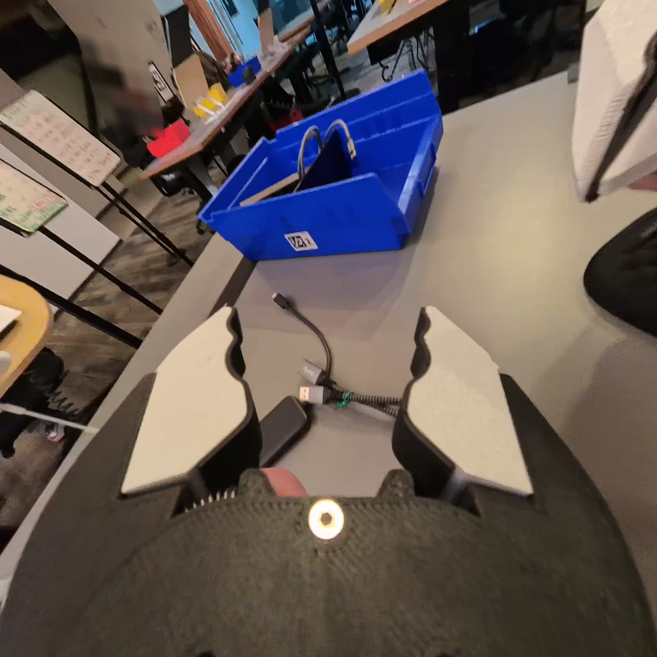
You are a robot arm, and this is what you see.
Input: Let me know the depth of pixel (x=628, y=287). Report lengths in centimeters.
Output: 18.9
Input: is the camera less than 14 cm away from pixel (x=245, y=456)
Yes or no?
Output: yes
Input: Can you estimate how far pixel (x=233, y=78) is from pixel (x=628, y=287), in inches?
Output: 138.1
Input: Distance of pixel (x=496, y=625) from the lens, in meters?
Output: 0.038
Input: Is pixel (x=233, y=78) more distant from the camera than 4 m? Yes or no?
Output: no
